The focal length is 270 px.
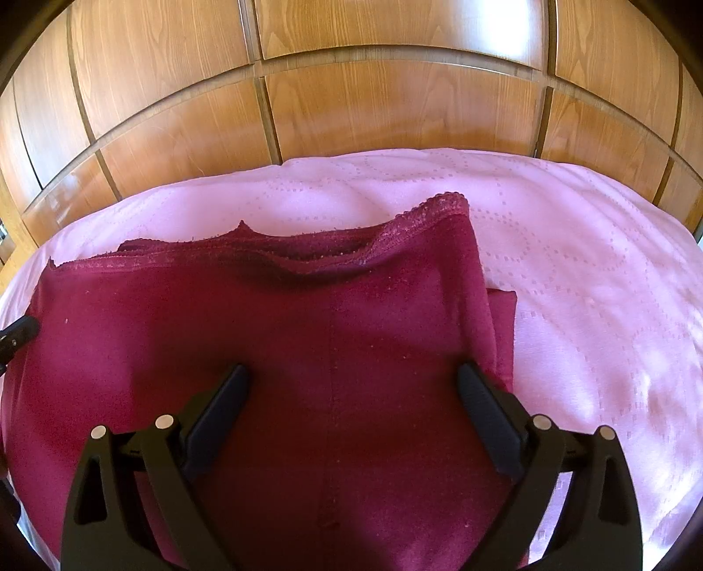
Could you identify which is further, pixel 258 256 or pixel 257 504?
pixel 258 256

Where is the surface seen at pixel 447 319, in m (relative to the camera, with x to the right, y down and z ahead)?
(0.045, 0.013, 0.117)

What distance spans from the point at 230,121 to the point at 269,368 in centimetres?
33.5

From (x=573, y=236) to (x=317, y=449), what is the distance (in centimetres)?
24.4

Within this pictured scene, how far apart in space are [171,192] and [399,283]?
319 mm

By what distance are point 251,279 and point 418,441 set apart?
10.9 centimetres

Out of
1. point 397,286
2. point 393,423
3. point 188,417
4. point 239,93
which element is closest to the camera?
point 188,417

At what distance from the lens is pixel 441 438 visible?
0.092m

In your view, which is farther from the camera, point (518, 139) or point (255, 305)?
point (518, 139)

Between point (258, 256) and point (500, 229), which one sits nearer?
point (258, 256)

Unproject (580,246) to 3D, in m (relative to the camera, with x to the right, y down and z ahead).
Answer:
(0.192, -0.037, 0.162)

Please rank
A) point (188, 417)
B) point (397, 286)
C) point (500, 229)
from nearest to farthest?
point (188, 417), point (397, 286), point (500, 229)

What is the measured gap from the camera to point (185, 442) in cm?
6.2

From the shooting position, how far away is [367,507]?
78 millimetres

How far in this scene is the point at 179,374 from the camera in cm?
11.3

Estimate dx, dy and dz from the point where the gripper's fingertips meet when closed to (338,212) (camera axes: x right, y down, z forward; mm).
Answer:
(-9, -98, 80)

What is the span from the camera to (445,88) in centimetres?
23.8

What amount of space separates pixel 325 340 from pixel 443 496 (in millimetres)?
83

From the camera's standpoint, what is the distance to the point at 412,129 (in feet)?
0.935

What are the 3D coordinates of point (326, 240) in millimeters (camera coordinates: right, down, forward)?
(-12, -28, 148)

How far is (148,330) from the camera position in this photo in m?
0.122

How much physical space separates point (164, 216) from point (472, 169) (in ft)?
1.097

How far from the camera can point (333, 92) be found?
0.259 m

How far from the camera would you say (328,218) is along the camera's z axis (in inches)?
8.16

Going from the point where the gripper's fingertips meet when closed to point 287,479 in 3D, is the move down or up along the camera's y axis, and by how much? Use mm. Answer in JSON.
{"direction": "down", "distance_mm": 37}

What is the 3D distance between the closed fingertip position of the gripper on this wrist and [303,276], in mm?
49

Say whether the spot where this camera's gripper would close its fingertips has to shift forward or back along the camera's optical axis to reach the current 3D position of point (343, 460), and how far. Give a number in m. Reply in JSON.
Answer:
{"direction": "back", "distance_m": 0.040}
